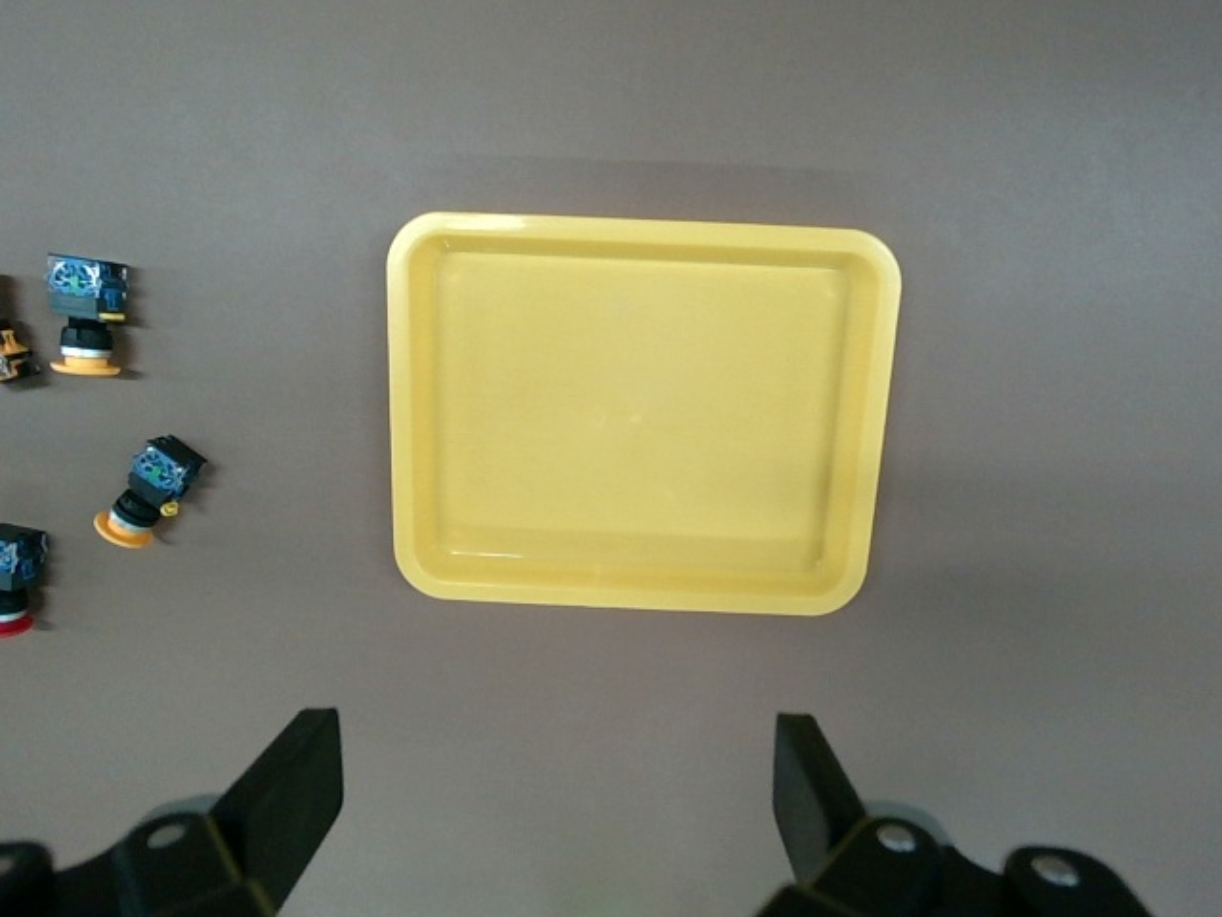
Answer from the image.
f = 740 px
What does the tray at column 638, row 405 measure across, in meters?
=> It's about 0.33 meters across.
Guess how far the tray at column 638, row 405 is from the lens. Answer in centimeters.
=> Estimated at 52 centimeters.
